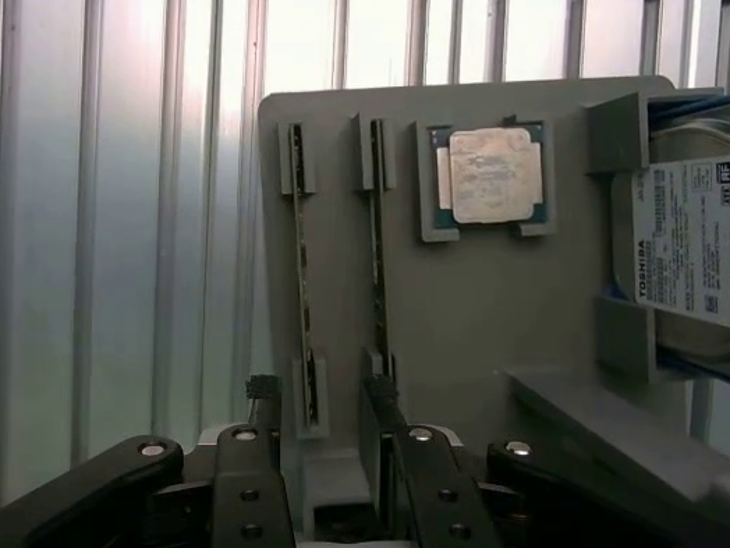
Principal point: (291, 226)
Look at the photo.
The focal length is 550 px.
**Question:** Tell me the x, y and z of the square silver processor chip as seen from the camera, in inches, with x forward, y left, z up.
**Answer:** (10.0, -3.7, 1.2)

